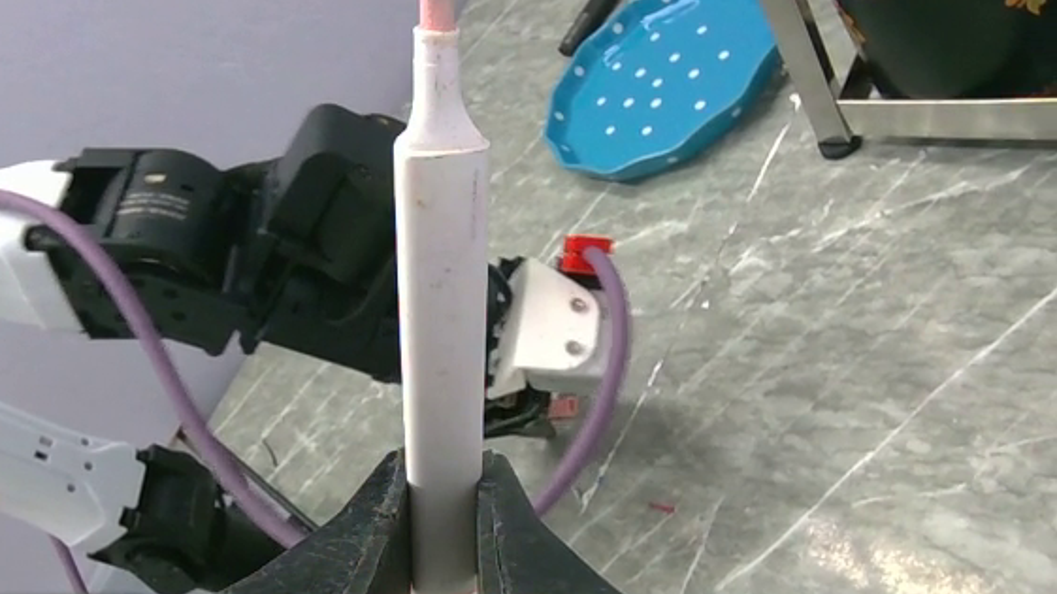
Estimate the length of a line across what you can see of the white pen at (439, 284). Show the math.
True span ≈ 1.3 cm
Edges: (398, 284), (487, 284)
Apparent span = 487 - 398 = 89 px
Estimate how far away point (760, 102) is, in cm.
50.1
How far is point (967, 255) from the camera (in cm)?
36.5
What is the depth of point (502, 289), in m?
0.338
